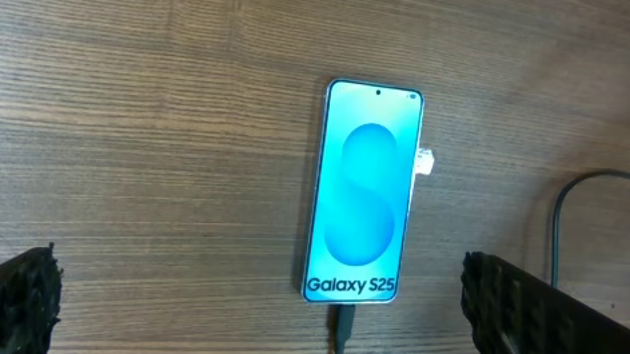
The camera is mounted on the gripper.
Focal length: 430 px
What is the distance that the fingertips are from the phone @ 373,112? 20.2cm
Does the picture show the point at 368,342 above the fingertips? no
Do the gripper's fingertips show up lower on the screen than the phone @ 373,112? yes
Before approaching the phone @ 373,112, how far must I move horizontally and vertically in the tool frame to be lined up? 6.8cm to the right, 4.6cm down
